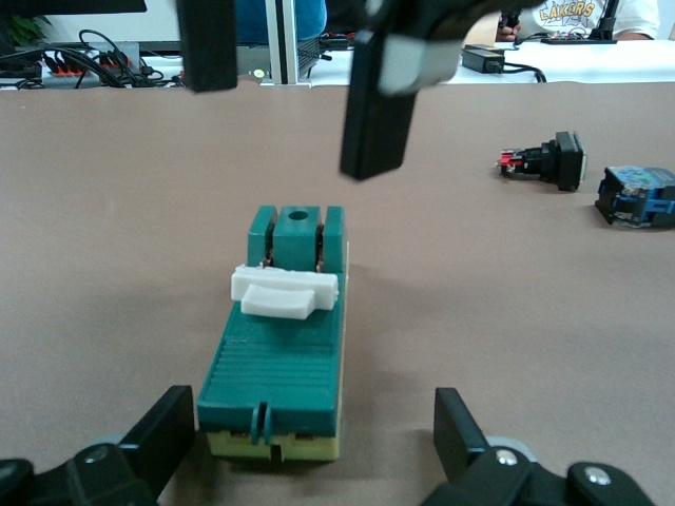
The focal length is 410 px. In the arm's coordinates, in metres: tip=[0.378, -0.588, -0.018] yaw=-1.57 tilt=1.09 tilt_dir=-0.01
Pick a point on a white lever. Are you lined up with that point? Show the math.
White lever: at (285, 292)
Where the gripper would land, going straight down: (315, 412)
Error right in the image ≈ -0.008 m
Error up in the image ≈ 0.008 m
Image right, in the arm's axes = (cos(yaw), sin(yaw)) = (cos(-1.57), sin(-1.57)) = (0.001, -1.000)
Image up, in the arm's axes = (-sin(yaw), cos(yaw)) = (1.000, 0.001)
Move = error right · image right + error up · image up = -0.008 · (0.001, -1.000) + 0.008 · (1.000, 0.001) = (0.008, 0.008) m
New position = tip + move = (0.378, -0.588) + (0.008, 0.008) = (0.386, -0.580) m
Distance to move = √(0.008² + 0.008²) = 0.011 m
Lined up (within 0.02 m)? 0.011 < 0.02, so yes
